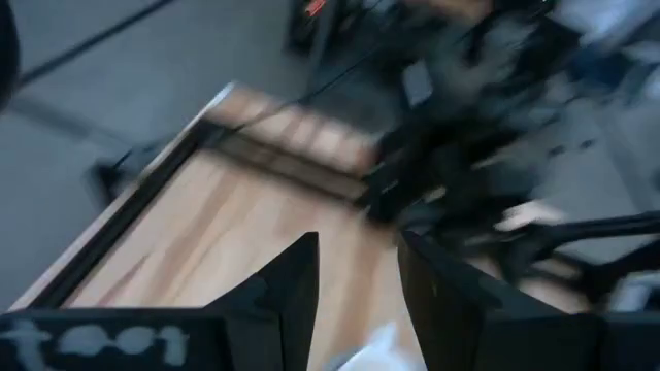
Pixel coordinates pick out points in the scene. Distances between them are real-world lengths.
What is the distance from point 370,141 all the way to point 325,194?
182 millimetres

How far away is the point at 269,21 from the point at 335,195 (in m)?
2.634

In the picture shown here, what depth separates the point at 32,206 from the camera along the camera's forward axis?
1.393 metres

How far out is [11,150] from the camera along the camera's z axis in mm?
1525

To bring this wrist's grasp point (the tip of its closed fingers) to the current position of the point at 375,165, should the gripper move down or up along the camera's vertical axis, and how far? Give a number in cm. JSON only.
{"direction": "up", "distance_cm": 6.0}

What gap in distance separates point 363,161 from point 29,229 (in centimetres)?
147.2

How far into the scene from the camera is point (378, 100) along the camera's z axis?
224.8cm

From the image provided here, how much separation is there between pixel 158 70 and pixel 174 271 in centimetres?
203.7

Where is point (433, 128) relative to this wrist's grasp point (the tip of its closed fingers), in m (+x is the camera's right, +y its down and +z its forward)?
(0.119, -0.097, 0.318)

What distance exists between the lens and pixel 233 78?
2.198 m

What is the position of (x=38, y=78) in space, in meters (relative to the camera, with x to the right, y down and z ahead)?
(-1.616, -0.607, 1.816)

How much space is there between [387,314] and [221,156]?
1.264 ft

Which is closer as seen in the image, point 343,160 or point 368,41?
point 343,160

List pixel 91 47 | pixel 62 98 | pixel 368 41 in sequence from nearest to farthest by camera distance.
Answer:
pixel 62 98 < pixel 91 47 < pixel 368 41

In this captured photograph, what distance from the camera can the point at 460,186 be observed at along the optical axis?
36.4 cm

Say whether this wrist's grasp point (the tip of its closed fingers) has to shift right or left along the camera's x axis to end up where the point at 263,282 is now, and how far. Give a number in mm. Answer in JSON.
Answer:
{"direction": "left", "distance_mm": 25}

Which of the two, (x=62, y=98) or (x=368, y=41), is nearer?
(x=62, y=98)

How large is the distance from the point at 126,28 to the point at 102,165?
232.7 cm

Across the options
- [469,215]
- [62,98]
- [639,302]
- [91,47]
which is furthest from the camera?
[91,47]

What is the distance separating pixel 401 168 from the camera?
0.498 m

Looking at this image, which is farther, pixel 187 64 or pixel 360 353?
pixel 187 64

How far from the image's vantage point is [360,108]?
2.147 metres

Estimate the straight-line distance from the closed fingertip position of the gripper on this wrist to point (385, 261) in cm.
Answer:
44.5

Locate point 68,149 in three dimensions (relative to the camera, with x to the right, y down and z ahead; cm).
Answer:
(-127.6, -19.0, 159.5)

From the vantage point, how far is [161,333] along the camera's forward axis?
35mm

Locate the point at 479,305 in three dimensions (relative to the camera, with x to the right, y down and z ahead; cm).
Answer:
(2.7, 2.2, 6.1)

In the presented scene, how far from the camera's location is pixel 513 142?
1.146ft
